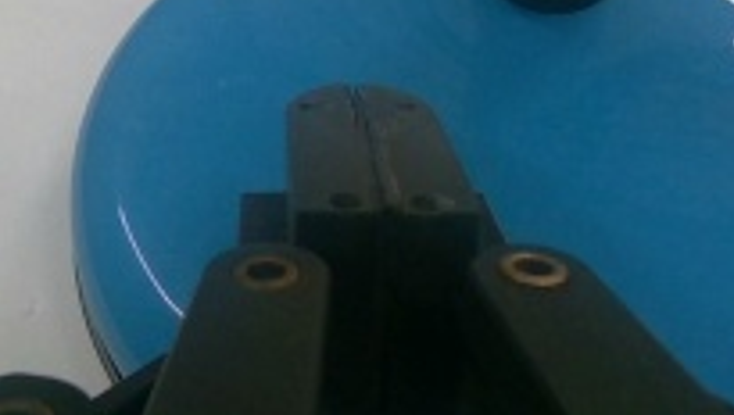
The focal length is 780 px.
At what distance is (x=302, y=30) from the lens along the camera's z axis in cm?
14.3

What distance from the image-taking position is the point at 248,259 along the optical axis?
0.076 meters

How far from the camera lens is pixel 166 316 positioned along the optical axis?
0.111 metres

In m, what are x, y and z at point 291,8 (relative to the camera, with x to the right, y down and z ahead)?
(-0.015, -0.038, 0.146)

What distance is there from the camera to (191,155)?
0.422 ft

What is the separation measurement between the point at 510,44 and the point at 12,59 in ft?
0.365

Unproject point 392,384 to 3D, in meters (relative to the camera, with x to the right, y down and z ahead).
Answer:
(0.002, 0.019, 0.084)

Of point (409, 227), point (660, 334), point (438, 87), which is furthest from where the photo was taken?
point (438, 87)

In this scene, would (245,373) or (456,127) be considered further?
(456,127)

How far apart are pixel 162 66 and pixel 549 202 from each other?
0.071m

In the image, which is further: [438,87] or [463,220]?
[438,87]

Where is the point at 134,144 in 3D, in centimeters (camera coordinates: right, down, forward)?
(-4.0, -1.1, 13.0)

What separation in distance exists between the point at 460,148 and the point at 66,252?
77 millimetres

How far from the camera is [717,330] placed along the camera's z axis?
118 millimetres

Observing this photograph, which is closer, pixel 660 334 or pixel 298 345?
pixel 298 345

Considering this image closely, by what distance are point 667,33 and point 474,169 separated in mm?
48

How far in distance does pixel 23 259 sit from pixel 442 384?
0.314 feet

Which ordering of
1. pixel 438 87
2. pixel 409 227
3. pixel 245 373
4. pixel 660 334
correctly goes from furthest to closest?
pixel 438 87, pixel 660 334, pixel 409 227, pixel 245 373

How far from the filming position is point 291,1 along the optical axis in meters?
0.147

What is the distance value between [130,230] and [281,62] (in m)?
0.041

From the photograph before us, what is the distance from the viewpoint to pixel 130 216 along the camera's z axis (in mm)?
123

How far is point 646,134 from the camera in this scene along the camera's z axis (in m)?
0.134

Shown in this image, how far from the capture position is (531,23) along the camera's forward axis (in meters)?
0.146
